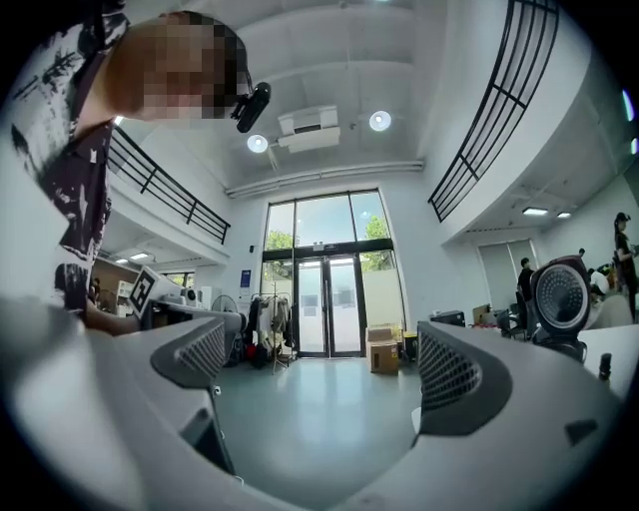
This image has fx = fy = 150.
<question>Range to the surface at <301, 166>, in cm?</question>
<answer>around 462.2 cm</answer>
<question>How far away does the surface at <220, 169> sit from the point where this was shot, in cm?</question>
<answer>around 397.4 cm</answer>
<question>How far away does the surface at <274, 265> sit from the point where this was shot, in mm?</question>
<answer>around 4039 mm</answer>
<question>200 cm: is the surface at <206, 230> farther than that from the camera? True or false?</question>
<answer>true</answer>
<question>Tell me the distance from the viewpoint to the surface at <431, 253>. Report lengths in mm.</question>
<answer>around 3208 mm</answer>
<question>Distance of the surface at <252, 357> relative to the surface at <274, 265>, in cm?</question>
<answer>around 233.6 cm</answer>
